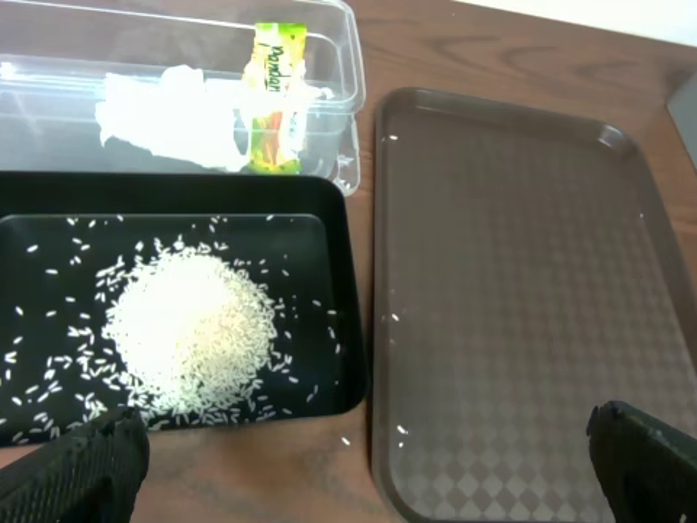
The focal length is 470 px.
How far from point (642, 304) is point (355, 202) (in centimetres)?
27.9

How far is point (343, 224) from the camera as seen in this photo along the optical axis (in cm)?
36.9

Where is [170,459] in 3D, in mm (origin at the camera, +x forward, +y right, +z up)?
(302, -113, -126)

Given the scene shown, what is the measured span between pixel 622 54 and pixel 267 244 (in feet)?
1.824

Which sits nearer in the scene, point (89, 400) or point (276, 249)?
point (89, 400)

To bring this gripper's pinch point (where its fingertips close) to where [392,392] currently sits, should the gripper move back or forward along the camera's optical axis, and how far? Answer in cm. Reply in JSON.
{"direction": "forward", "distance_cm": 24.8}

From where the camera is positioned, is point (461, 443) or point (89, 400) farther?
point (461, 443)

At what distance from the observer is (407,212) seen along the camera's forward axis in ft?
1.396

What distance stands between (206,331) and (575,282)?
319 millimetres

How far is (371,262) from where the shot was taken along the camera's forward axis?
0.396m

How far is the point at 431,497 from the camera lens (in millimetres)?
314

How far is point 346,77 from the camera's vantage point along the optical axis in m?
0.371

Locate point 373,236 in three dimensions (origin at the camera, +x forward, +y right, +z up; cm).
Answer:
(40.5, 2.2, 2.2)

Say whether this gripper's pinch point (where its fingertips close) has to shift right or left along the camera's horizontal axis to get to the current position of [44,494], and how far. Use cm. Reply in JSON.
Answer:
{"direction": "left", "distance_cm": 4.7}

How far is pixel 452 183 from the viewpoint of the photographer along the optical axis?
0.452 metres

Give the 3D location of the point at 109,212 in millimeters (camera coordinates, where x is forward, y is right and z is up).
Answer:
(376, -187, 38)

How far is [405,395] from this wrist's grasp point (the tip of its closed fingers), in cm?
26.0

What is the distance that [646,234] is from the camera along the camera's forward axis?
1.520 ft

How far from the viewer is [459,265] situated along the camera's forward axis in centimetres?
40.8

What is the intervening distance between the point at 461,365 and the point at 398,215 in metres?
0.142

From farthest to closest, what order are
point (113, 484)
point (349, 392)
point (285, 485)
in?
1. point (349, 392)
2. point (285, 485)
3. point (113, 484)

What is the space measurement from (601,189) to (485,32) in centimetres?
25.3

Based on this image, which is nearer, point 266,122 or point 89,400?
point 89,400

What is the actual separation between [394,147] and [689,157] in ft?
1.189

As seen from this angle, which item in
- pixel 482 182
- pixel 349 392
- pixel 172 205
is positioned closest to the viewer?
pixel 349 392

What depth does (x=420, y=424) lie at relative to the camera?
1.102 feet

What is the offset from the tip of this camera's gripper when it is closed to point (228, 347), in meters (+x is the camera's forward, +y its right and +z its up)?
(0.243, -0.087, -0.027)
